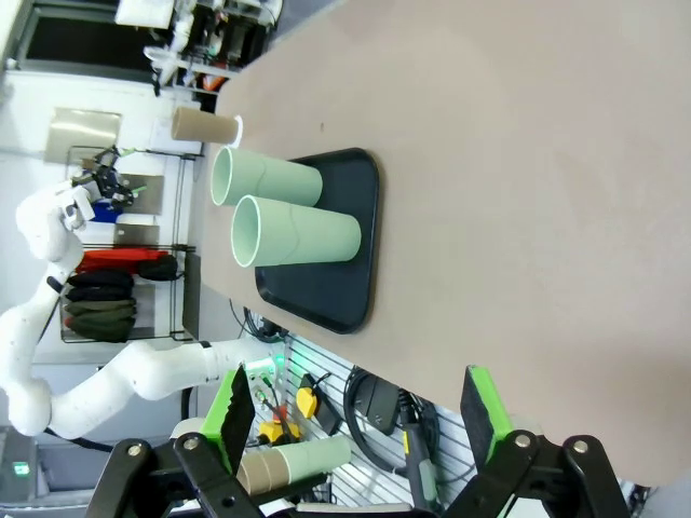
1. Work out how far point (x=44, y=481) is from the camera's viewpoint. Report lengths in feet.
10.2
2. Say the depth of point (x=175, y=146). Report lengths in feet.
12.7
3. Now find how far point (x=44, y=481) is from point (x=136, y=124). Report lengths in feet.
14.2
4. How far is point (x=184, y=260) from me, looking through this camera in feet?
13.3
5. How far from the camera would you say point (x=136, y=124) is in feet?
11.9
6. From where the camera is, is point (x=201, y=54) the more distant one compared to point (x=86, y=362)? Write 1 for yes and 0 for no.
0
